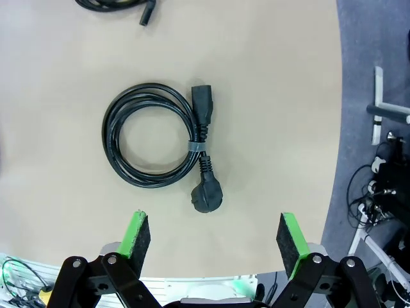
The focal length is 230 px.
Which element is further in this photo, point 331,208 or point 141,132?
point 331,208

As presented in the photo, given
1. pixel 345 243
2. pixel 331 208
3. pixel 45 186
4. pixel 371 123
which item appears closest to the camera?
pixel 45 186

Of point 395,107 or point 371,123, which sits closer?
point 395,107

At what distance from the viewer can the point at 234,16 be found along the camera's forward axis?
0.801ft

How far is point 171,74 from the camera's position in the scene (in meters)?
0.264

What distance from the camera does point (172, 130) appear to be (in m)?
0.283

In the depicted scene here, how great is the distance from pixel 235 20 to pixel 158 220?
0.934 ft

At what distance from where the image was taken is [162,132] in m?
0.284

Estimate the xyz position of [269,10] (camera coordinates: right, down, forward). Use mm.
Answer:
(79, -184, 242)

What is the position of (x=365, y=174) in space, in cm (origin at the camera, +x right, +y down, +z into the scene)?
(103.5, 10.5, 126.4)

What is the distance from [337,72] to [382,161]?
1.293 m

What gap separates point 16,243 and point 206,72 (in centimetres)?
47.7

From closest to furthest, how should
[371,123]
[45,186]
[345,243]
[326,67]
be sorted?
[326,67] < [45,186] < [371,123] < [345,243]

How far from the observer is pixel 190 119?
262mm

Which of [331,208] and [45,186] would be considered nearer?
[45,186]

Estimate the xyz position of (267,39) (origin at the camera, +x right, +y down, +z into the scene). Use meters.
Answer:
(0.075, -0.146, 0.253)

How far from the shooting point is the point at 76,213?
0.316m

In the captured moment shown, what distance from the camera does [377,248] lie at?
3.739 feet

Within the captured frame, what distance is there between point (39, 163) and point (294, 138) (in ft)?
1.217

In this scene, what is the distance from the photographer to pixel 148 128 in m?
0.282

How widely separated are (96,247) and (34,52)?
0.319 metres

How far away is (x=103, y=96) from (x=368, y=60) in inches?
56.46

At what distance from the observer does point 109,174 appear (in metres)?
0.298
